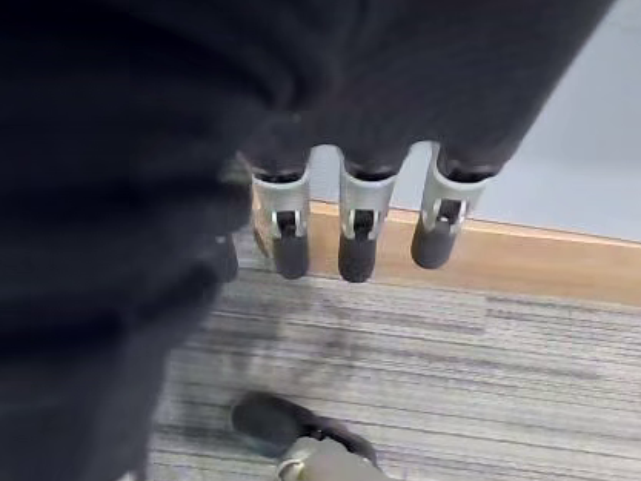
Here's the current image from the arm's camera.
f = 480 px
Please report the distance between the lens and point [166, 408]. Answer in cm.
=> approx. 54.3 cm
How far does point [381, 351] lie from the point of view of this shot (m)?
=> approx. 0.569 m
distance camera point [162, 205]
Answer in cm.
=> approx. 6.6 cm
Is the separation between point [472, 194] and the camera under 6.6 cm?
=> no
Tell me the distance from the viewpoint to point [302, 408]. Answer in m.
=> approx. 0.541 m
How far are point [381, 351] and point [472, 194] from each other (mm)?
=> approx. 449 mm
